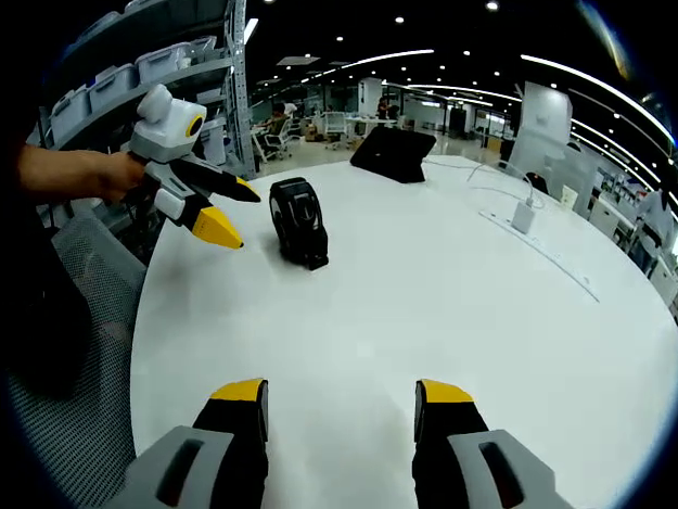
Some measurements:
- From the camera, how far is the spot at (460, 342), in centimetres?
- 17.1cm
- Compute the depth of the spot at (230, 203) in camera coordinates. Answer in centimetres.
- 45.6cm
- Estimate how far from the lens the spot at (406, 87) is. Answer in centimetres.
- 478.8cm
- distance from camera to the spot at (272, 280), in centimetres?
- 24.6cm
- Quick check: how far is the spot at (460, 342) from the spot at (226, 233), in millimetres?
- 221mm
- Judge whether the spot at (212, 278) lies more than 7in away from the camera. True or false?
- true
